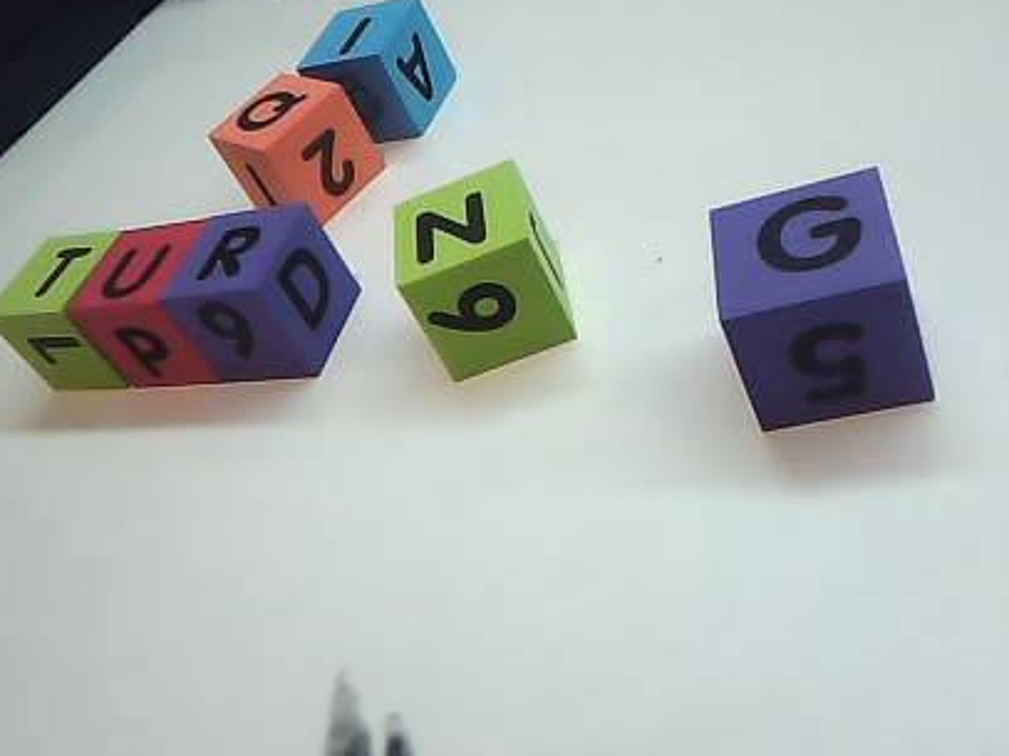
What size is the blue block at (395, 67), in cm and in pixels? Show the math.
Physical span ≈ 7.0 cm
Edge pixels: (336, 15), (438, 105)
Apparent span = √((438 - 336)² + (105 - 15)²) = 136 px
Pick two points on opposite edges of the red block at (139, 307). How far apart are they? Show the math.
Physical span ≈ 6.7 cm
Edge pixels: (133, 231), (145, 384)
Apparent span = √((145 - 133)² + (384 - 231)²) = 153 px
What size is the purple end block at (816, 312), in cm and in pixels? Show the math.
Physical span ≈ 6.9 cm
Edge pixels: (786, 192), (842, 415)
Apparent span = √((842 - 786)² + (415 - 192)²) = 230 px
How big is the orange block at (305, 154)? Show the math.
Physical span ≈ 6.7 cm
Edge pixels: (256, 96), (346, 202)
Apparent span = √((346 - 256)² + (202 - 96)²) = 139 px
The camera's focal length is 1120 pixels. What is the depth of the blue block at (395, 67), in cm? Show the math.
Distance from the camera = focal length · physical span / apparent span = 1120 · 7.0 / 136 = 57.6 cm
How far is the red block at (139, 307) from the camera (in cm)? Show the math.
Distance from the camera = focal length · physical span / apparent span = 1120 · 6.7 / 153 = 49.0 cm
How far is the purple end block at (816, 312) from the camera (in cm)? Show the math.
Distance from the camera = focal length · physical span / apparent span = 1120 · 6.9 / 230 = 33.6 cm
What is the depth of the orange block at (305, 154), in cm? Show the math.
Distance from the camera = focal length · physical span / apparent span = 1120 · 6.7 / 139 = 54.0 cm
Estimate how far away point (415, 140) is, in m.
0.562
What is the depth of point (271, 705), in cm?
34.7
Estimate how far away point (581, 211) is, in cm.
46.4
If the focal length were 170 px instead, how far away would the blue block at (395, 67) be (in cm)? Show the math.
Distance from the camera = focal length · physical span / apparent span = 170 · 7.0 / 136 = 8.8 cm
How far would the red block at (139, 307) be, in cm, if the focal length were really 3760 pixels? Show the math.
Distance from the camera = focal length · physical span / apparent span = 3760 · 6.7 / 153 = 164.7 cm
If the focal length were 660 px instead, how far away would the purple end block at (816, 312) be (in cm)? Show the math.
Distance from the camera = focal length · physical span / apparent span = 660 · 6.9 / 230 = 19.8 cm
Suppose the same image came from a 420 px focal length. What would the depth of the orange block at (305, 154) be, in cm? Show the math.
Distance from the camera = focal length · physical span / apparent span = 420 · 6.7 / 139 = 20.2 cm
